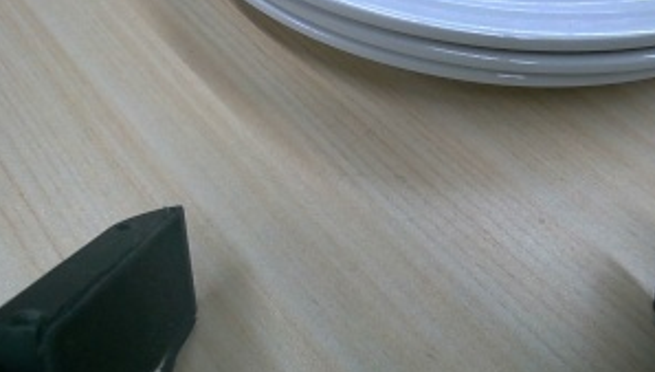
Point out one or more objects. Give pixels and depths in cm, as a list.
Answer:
- stacked rims [528,27]: 9.0 cm

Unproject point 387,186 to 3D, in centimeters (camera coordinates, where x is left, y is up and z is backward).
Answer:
(-1.4, 0.0, -10.9)

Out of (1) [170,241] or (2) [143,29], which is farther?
(2) [143,29]

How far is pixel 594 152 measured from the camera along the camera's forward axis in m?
0.107

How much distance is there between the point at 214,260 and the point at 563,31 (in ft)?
0.280

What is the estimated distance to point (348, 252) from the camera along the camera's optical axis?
0.338ft

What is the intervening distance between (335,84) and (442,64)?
0.033 metres

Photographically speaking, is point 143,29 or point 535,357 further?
point 143,29

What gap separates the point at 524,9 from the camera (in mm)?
94

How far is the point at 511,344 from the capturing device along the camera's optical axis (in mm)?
90

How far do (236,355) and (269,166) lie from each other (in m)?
0.043

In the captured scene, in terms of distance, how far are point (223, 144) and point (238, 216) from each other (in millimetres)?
20

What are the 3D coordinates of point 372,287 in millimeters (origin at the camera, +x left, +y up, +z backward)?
(-10, -21, -99)

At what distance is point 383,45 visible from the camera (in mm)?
99

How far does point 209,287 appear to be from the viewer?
10.3 cm

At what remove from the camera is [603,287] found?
0.093m

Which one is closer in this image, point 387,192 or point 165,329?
point 165,329

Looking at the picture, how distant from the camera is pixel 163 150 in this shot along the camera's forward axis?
0.395ft
